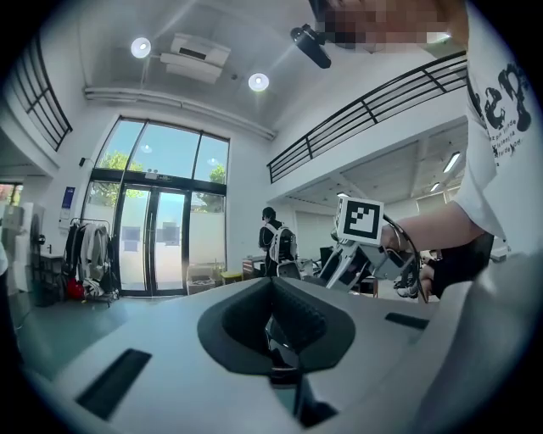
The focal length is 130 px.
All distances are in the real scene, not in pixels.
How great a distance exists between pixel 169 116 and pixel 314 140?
4608 mm

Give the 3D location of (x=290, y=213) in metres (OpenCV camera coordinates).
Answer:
(0.798, -0.081, 5.271)

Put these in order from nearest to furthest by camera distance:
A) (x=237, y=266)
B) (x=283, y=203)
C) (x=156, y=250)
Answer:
(x=156, y=250), (x=237, y=266), (x=283, y=203)

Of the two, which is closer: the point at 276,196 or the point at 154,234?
the point at 154,234

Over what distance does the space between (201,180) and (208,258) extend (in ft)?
7.677

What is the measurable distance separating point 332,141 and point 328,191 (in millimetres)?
2215

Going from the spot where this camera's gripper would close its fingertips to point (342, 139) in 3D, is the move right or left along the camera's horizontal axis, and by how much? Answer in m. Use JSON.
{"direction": "right", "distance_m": 1.717}

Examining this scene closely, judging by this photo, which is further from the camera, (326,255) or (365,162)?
(326,255)

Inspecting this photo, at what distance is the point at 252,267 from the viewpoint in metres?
2.620

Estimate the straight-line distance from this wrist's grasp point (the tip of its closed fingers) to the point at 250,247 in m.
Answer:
3.969

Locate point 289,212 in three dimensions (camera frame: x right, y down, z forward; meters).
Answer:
(0.759, -0.115, 5.244)

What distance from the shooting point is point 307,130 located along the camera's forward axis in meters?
3.504

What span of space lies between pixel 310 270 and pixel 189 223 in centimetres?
429.9

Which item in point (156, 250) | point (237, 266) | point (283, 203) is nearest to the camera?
point (156, 250)

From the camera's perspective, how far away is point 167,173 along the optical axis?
2.962 metres

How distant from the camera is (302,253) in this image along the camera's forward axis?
5.278 m

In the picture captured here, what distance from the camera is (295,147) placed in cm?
389.6

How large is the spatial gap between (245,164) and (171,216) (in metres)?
2.926

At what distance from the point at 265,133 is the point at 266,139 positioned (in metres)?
0.350

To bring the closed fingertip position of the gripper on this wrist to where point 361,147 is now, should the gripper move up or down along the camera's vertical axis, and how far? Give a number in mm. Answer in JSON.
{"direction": "up", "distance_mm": 1393}

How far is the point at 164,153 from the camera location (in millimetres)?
2952

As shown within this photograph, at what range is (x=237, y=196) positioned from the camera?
13.033 feet

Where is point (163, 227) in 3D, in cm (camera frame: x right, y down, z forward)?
(-273.5, 31.8, 267.7)

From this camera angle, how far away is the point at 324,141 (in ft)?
9.898

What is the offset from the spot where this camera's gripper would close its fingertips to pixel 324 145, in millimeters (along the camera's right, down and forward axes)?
(1383, -1885, 2863)

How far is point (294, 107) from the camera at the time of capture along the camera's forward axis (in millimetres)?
3890

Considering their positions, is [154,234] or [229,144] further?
[229,144]
